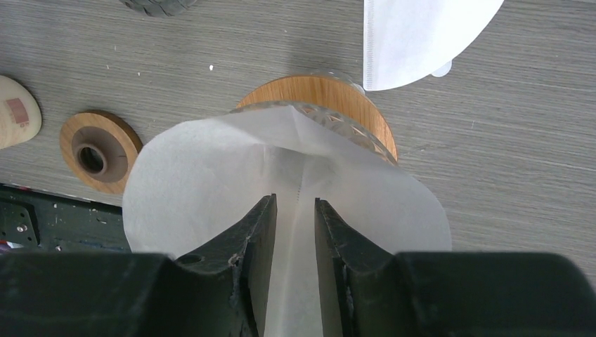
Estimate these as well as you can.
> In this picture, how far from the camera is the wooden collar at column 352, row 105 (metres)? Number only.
0.151
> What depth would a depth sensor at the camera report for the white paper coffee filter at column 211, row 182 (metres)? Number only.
0.116
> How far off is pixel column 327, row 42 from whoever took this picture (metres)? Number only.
0.276
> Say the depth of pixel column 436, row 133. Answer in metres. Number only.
0.294
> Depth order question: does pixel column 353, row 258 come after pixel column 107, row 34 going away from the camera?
No.
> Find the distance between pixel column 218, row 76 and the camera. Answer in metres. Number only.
0.303
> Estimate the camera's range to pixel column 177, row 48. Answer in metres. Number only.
0.298
